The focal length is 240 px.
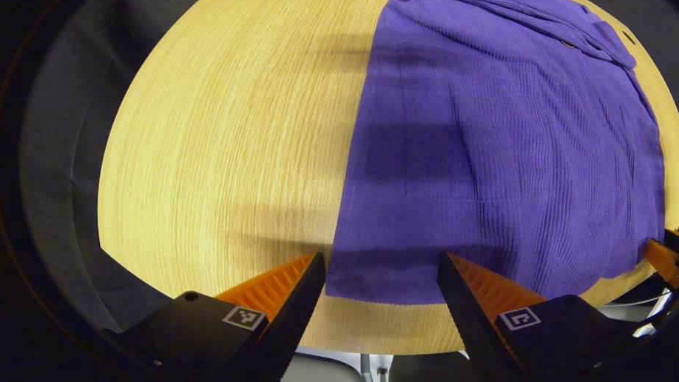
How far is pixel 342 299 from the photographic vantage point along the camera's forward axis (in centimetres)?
14.5

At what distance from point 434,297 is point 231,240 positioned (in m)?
0.148

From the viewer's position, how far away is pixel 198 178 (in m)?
0.171

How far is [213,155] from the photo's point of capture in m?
0.171

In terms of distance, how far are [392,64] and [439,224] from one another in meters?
0.141

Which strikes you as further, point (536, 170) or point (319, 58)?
point (319, 58)

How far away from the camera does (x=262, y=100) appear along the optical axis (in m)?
0.170

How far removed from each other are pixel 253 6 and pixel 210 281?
1.133 ft

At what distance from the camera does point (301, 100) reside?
0.540 ft

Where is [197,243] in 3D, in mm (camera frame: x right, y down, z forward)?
(-117, 50, 165)

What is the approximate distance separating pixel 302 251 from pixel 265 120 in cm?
11.1

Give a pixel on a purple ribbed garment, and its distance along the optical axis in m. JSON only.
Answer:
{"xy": [503, 132], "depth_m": 0.131}

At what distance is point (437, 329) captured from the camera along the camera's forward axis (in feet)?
0.429

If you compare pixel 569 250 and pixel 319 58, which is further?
pixel 319 58

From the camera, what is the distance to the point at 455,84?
0.470ft

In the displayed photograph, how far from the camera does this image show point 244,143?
6.60 inches

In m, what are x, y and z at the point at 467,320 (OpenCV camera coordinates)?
(0.056, 0.072, 0.084)

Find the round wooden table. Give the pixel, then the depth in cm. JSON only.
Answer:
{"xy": [229, 118], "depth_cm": 17.3}
